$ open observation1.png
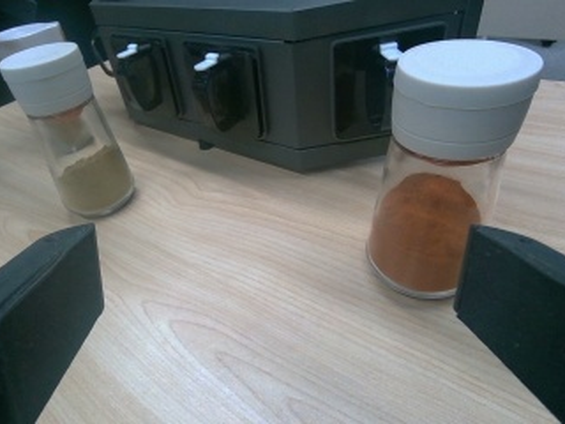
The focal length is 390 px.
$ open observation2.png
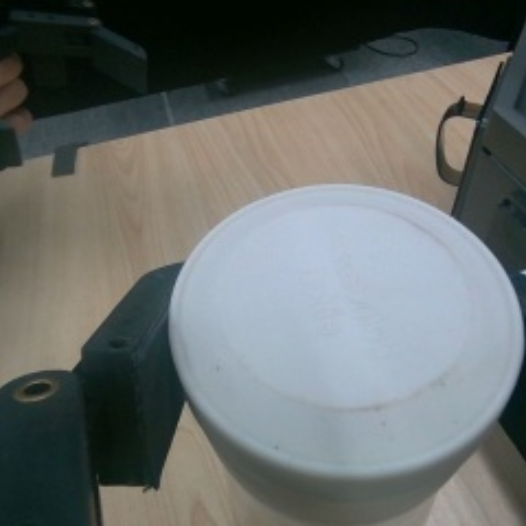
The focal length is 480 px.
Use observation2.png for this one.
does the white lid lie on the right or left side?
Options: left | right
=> right
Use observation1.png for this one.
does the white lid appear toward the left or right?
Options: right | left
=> left
